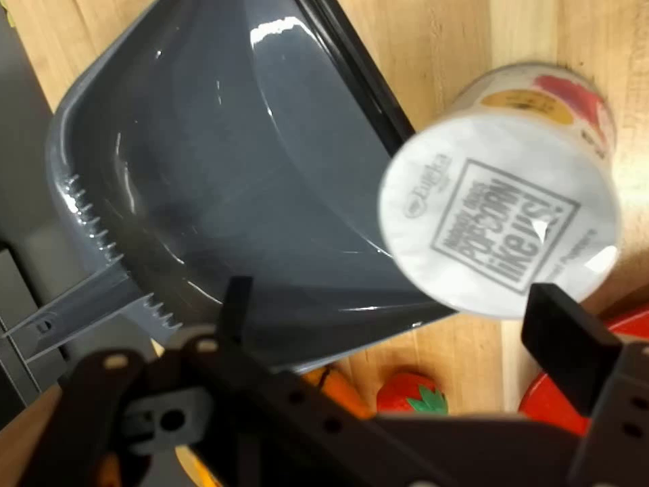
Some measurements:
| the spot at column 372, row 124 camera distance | 26.7 centimeters. |
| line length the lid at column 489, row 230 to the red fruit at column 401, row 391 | 19.3 centimeters. |
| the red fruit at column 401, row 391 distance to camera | 34.1 centimeters. |
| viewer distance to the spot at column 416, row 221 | 19.2 centimeters. |
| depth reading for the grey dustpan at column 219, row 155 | 31.6 centimeters. |
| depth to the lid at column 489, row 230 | 18.0 centimeters. |
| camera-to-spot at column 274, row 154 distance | 30.2 centimeters. |
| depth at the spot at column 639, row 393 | 9.7 centimeters. |
